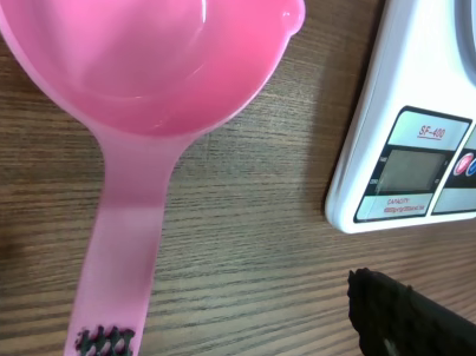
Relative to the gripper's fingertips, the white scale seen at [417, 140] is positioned 10.6 cm to the right, 0.2 cm up and 8.5 cm forward.
